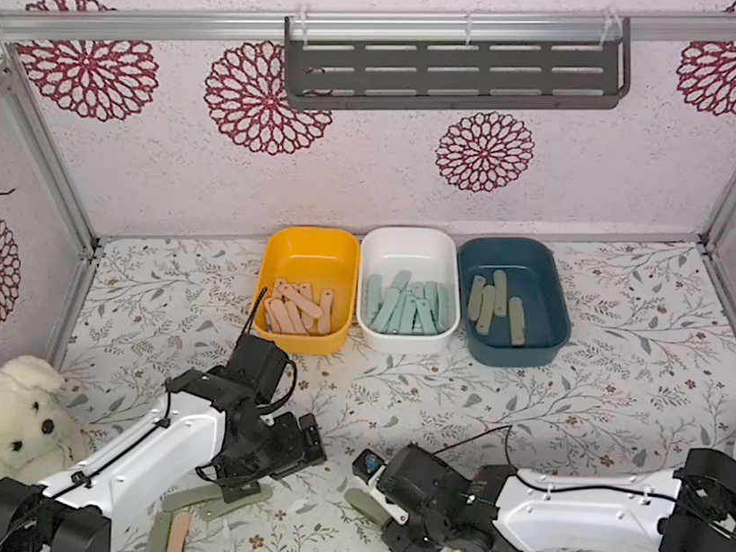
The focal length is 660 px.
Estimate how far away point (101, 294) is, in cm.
116.6
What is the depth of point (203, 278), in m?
1.181
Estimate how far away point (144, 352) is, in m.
1.080
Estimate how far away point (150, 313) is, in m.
1.131
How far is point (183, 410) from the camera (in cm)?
60.3
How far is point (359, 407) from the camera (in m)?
1.018
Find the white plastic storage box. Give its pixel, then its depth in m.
(429, 255), 1.170 m
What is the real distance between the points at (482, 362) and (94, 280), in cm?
69.9
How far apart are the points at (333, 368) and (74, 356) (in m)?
0.421
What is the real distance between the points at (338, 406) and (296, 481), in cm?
13.3
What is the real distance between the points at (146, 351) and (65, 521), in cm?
63.8
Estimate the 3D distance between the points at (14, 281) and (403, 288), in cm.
63.0
